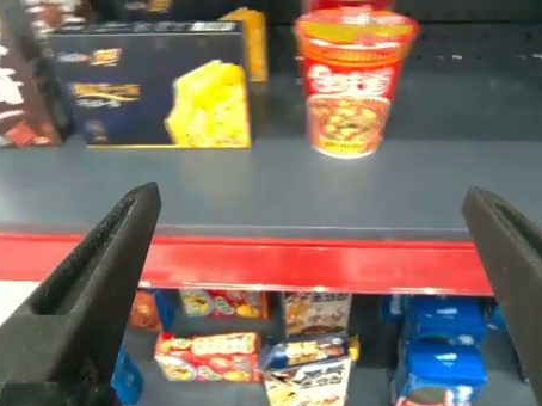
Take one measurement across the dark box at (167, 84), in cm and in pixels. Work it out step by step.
Real span ≈ 15.7 cm
Edge pixels: (63, 86), (244, 84)
Apparent span = √((244 − 63)² + (86 − 84)²) = 181 px
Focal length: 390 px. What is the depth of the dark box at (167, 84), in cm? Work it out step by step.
Depth = focal length × real span ÷ apparent span = 390 × 15.7 ÷ 181 = 33.8 cm
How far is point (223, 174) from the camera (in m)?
0.33
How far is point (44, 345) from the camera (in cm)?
6.9
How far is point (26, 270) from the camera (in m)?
0.30
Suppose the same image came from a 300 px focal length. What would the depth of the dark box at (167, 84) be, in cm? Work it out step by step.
Depth = focal length × real span ÷ apparent span = 300 × 15.7 ÷ 181 = 26.0 cm
